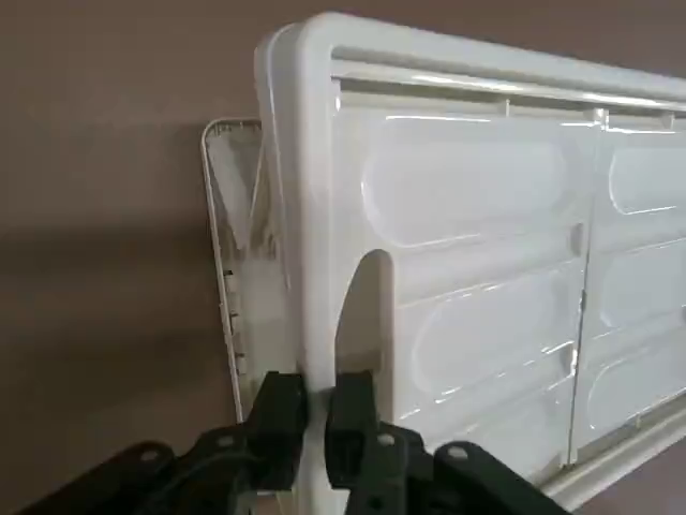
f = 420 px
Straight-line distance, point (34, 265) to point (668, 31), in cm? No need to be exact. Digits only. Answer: 66
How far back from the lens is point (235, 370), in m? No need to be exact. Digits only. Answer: 0.32
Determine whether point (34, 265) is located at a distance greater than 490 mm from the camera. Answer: No.
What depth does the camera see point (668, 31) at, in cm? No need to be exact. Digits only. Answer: 47
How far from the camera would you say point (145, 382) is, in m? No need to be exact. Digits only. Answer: 0.29
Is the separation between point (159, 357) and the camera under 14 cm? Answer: No.
